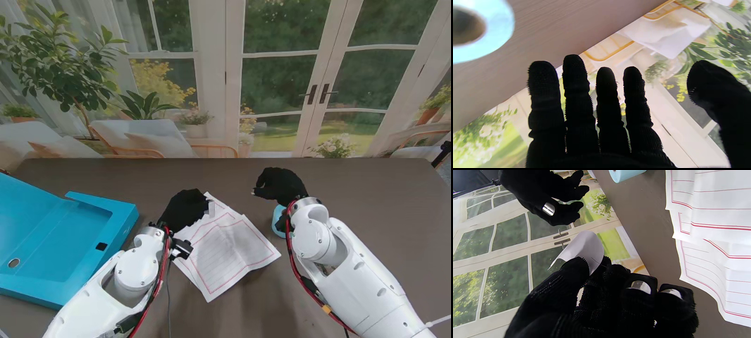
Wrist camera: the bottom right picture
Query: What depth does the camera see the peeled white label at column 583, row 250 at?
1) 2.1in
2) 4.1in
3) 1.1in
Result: 2
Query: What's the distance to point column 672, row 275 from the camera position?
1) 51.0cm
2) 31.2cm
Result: 2
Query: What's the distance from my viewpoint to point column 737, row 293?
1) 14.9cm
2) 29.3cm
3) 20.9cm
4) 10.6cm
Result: 1
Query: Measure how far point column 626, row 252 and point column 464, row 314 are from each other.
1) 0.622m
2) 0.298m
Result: 1
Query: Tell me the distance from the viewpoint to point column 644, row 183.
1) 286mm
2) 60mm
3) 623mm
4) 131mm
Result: 1
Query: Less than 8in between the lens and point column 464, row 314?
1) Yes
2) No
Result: 2
